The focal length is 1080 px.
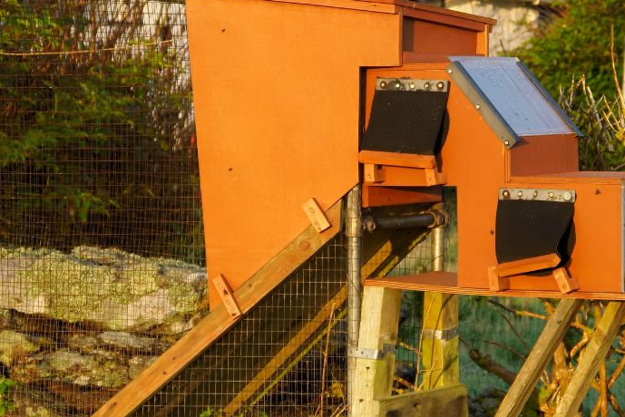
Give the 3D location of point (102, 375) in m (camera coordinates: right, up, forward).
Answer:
(-0.96, -0.76, 4.94)

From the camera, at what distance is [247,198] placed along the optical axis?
436 centimetres

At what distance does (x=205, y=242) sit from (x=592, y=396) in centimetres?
346

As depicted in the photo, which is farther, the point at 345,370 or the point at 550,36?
the point at 550,36

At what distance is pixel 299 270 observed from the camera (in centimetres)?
466

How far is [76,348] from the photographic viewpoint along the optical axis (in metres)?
4.96

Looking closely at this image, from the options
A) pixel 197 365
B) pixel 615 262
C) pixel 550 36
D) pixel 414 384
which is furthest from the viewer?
pixel 550 36

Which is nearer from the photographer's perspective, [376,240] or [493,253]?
[493,253]

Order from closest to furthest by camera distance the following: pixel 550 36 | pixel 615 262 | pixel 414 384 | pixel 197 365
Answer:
pixel 615 262 < pixel 197 365 < pixel 414 384 < pixel 550 36

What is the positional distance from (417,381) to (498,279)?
3.60 ft

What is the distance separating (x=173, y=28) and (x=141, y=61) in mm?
225

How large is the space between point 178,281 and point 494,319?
13.8 feet

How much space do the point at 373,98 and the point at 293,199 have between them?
52cm

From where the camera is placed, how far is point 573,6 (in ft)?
41.7

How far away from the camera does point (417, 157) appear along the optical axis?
406 centimetres

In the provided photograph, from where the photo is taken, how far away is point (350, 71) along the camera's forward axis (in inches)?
164

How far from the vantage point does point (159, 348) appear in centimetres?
493

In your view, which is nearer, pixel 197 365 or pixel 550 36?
pixel 197 365

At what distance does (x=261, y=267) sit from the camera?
4.33 m

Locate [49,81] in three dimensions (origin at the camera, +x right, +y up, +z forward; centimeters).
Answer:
(-127, 62, 522)

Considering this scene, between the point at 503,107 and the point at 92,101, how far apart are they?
6.76ft

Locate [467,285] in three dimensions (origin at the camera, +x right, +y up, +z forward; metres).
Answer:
(0.59, -0.29, 4.10)

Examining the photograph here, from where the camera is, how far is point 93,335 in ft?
16.2
